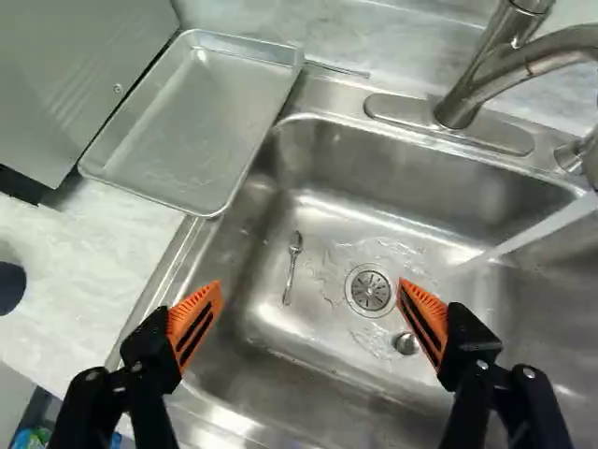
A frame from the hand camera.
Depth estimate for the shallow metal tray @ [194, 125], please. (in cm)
Approx. 35.5 centimetres.
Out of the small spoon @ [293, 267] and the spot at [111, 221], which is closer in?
The spot at [111, 221].
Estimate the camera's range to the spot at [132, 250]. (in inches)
Approx. 11.5 inches.
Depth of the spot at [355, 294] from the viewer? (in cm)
Approx. 48.4 centimetres.
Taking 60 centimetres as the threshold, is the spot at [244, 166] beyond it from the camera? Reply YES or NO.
NO.
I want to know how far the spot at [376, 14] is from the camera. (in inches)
Approx. 12.5 inches.
